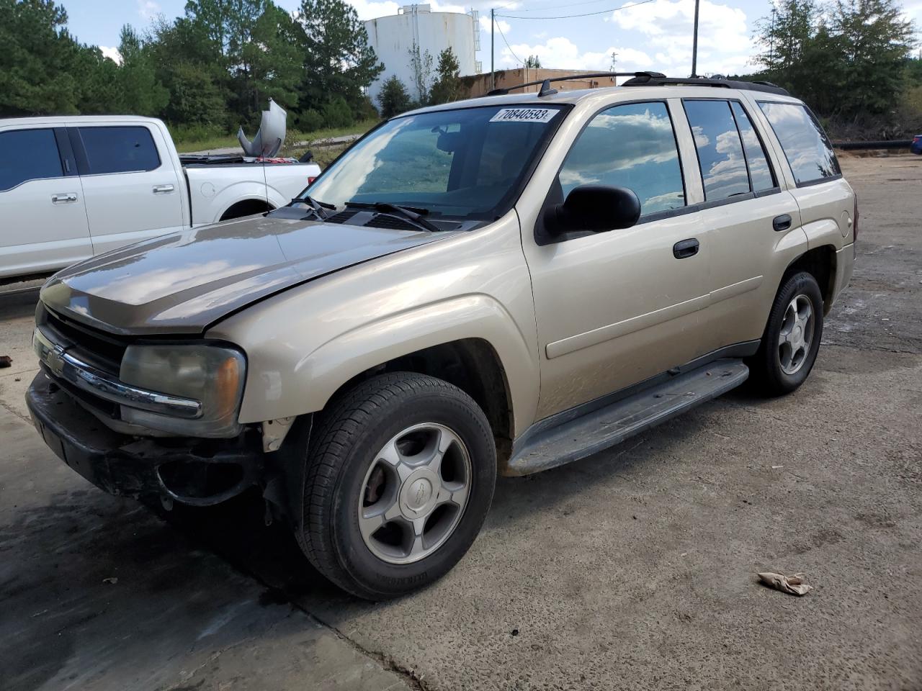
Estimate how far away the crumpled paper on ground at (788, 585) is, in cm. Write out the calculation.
Edges: (760, 582), (810, 585)
Actual span ≈ 18.0 cm
Apparent span = √((810 − 760)² + (585 − 582)²) = 50 px
Focal length ≈ 760 px
Distance = focal length × actual span ÷ apparent span = 760 × 18.0 ÷ 50 = 273.6 cm
